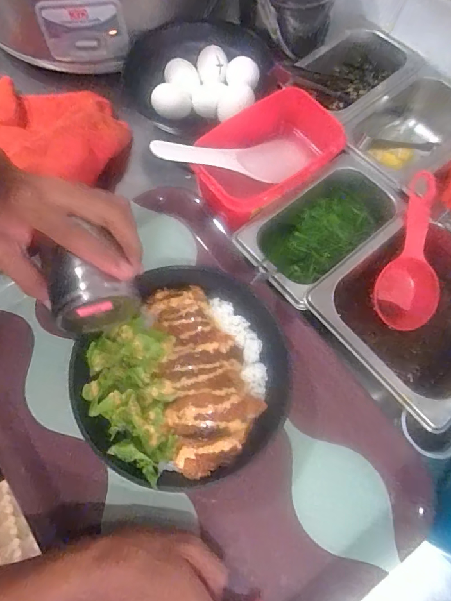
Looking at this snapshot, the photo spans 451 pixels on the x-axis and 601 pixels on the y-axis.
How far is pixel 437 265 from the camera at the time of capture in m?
0.409

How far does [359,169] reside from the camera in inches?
17.70

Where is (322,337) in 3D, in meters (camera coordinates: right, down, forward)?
(0.100, 0.038, 0.434)

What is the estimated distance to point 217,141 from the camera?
440 millimetres

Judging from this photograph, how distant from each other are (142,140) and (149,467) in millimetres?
450

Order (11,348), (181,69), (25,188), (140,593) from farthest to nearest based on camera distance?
(181,69) > (11,348) > (140,593) > (25,188)

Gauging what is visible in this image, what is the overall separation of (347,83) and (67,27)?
1.192 ft

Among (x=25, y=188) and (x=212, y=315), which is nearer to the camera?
(x=25, y=188)

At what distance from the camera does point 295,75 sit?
510 millimetres

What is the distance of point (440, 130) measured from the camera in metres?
0.526

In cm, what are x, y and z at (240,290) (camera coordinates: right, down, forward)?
(1.3, -1.0, 36.6)

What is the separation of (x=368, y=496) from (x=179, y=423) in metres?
0.183

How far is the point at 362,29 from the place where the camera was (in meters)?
0.521

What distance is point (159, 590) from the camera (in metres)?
0.307

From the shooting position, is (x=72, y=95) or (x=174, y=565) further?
(x=72, y=95)

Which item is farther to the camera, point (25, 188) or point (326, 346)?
point (326, 346)

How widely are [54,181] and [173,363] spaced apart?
17.6 centimetres

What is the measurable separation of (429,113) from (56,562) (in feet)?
2.017

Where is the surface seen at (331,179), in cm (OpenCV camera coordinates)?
(11.6, -13.3, 44.9)

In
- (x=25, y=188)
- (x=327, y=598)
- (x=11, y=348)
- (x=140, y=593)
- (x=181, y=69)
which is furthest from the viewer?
(x=181, y=69)

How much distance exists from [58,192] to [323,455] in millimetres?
323

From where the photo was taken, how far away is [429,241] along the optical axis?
0.410 m

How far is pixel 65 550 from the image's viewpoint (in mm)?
307
